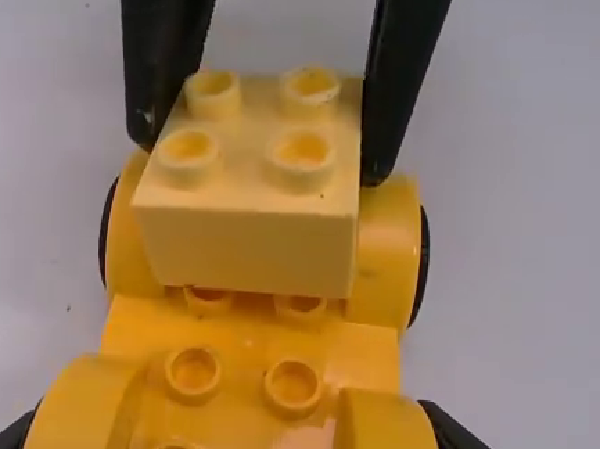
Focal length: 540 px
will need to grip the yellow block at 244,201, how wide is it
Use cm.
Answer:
3.1 cm
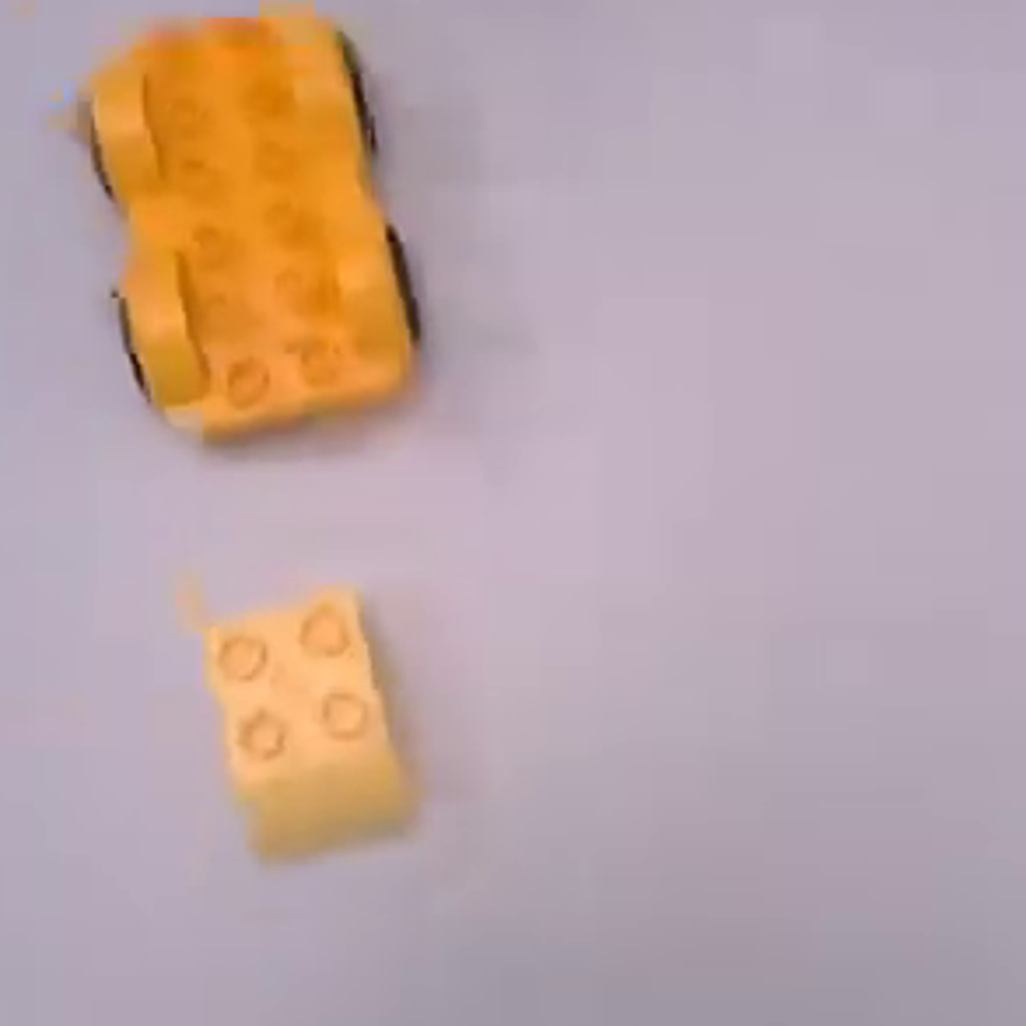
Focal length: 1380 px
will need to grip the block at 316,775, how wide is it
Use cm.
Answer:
3.2 cm
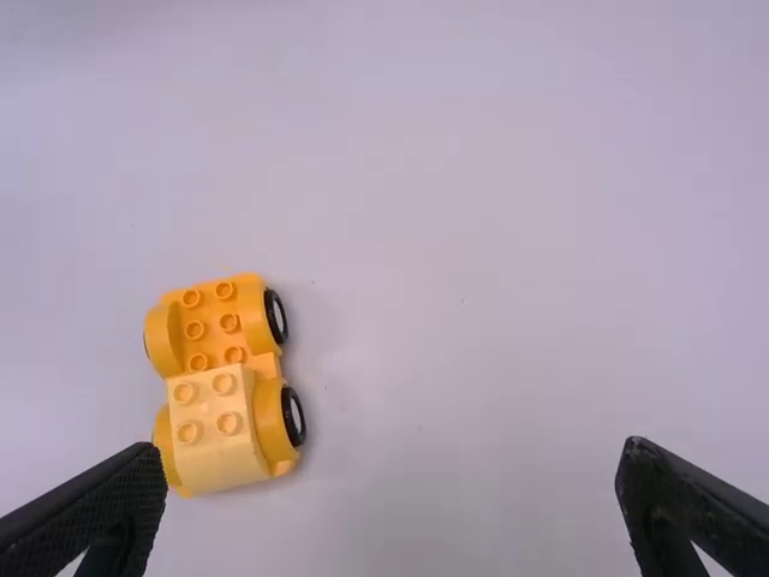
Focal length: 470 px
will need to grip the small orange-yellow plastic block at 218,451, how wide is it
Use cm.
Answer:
3.1 cm
